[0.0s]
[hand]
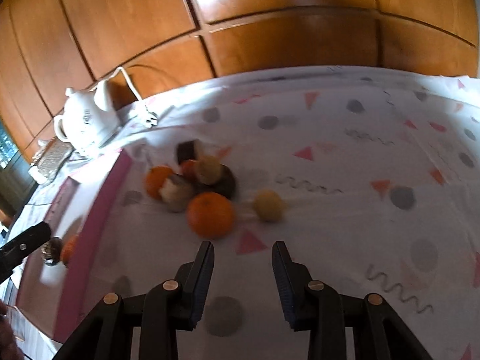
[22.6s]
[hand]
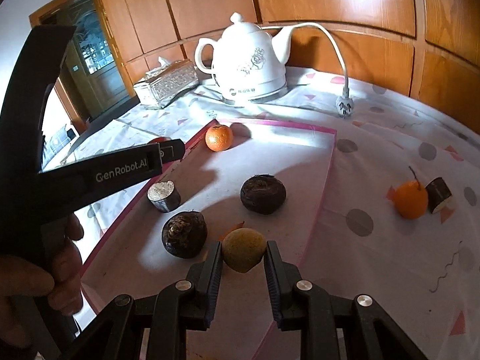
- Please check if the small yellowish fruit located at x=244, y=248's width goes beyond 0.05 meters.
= no
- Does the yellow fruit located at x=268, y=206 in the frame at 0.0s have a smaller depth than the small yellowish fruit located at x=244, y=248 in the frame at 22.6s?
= no
